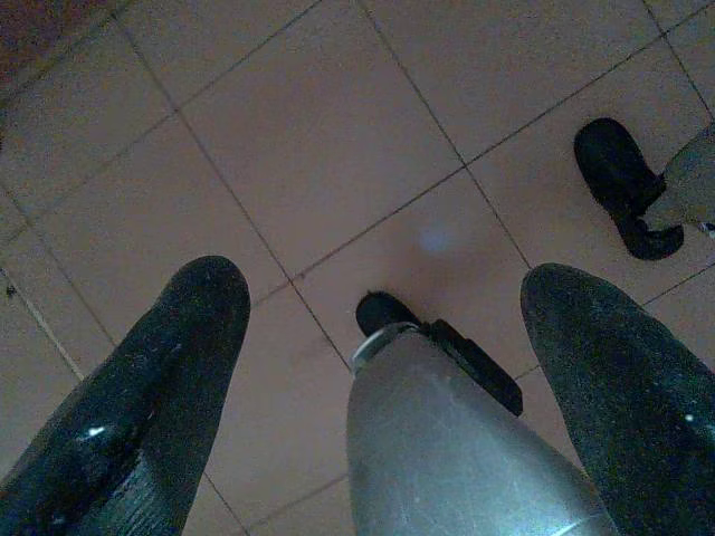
Is the separation between the spot at pixel (577, 113) and the camera under 120 centimetres? True or false?
Answer: True
How far back from the lens is the spot at pixel (32, 210), in centimeters? Roughly is fine. Use a full sentence.
Answer: As far as I can tell, the spot at pixel (32, 210) is 67 centimetres from the camera.
Of the spot at pixel (120, 172) and the spot at pixel (496, 450), which one is farther from the camera? Use a full sentence.
Answer: Seen from the camera, of the spot at pixel (496, 450) and the spot at pixel (120, 172) the further one is the spot at pixel (120, 172).
Which object has the greater depth, the spot at pixel (458, 450) or the tiled floor at (336, 134)? Use a full sentence.
Answer: Comparing the tiled floor at (336, 134) and the spot at pixel (458, 450), the more distant object is the tiled floor at (336, 134).
